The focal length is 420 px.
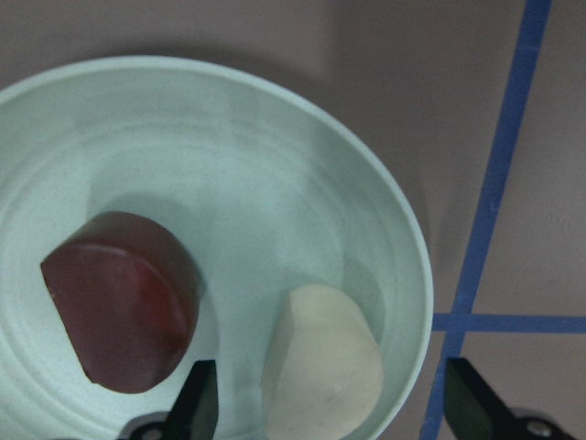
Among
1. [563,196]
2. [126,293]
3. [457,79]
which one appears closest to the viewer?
[126,293]

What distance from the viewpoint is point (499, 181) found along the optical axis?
0.579 feet

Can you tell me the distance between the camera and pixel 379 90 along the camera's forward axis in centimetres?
15.9

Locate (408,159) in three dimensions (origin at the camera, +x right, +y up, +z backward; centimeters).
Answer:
(4.5, 2.4, -17.0)

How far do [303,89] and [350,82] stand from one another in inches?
0.69

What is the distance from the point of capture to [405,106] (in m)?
0.162

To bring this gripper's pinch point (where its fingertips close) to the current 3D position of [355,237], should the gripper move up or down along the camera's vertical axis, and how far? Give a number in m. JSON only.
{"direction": "up", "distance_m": 0.051}

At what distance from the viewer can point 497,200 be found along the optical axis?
0.180 meters

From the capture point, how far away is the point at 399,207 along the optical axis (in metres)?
0.151

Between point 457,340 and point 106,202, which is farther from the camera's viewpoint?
point 457,340

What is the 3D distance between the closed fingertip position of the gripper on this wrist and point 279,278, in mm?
43

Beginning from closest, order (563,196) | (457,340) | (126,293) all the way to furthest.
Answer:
(126,293) → (563,196) → (457,340)

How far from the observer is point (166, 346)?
5.74 inches

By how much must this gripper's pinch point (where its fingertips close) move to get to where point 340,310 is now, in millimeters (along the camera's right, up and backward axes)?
(5, 23, -5)

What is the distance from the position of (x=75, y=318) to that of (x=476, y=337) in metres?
0.174

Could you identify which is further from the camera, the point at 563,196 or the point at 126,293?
the point at 563,196

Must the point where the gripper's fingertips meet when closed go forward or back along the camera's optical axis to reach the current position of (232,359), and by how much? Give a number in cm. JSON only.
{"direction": "forward", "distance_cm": 3.4}

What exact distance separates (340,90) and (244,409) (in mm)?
153

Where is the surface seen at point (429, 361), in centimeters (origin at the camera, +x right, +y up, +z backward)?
(6.5, -7.0, -20.8)

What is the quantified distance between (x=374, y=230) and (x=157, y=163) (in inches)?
3.44

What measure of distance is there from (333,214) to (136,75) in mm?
86

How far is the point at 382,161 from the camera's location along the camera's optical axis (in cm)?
16.9

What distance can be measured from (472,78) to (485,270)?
0.085 m

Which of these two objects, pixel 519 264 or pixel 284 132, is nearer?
pixel 284 132

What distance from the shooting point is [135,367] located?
0.146 metres

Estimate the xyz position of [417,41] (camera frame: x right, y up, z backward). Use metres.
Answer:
(0.044, 0.065, -0.155)

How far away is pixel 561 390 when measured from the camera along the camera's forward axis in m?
0.222
